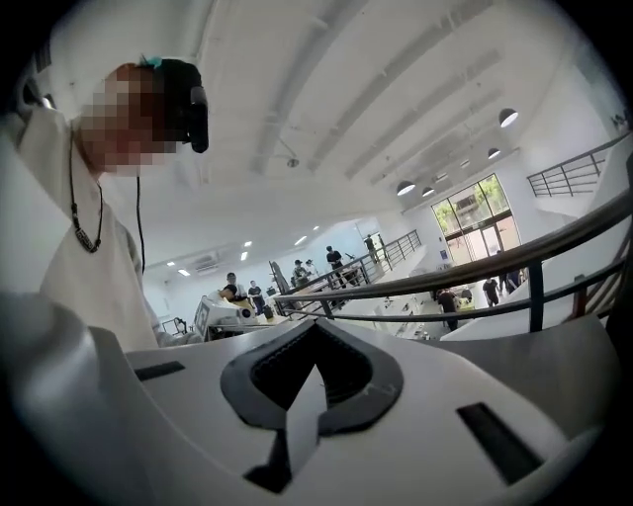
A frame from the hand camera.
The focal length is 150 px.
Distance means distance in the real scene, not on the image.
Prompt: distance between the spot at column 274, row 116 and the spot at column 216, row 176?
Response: 158 cm.

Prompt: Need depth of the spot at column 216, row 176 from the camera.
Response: 244 cm.

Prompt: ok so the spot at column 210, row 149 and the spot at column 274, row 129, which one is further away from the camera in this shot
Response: The spot at column 274, row 129.

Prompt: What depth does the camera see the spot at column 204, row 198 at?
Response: 266 cm.

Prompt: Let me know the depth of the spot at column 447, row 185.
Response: 427 cm.

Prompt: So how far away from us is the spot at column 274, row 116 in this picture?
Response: 186 cm.

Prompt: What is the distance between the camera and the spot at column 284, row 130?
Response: 222 cm.

